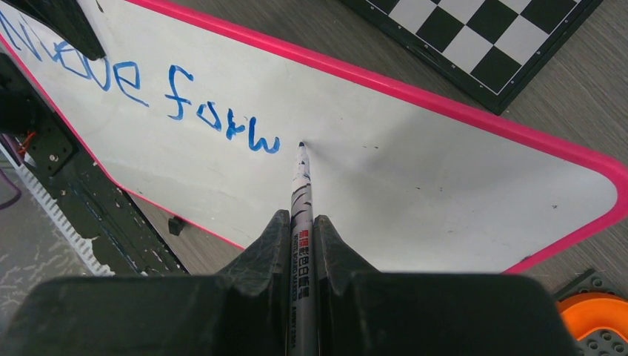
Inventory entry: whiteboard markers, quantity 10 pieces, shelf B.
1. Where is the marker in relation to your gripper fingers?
Between the gripper fingers
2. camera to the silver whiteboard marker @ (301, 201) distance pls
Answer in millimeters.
145 millimetres
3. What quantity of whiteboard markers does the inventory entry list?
The entry lists 10 pieces.
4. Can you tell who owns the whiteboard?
No, I can't tell from the photo who owns the whiteboard.
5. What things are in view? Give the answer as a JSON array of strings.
["whiteboard with pink edge", "marker", "black gripper fingers", "black and white checkered board", "orange round object", "blue handwriting", "grey surface"]
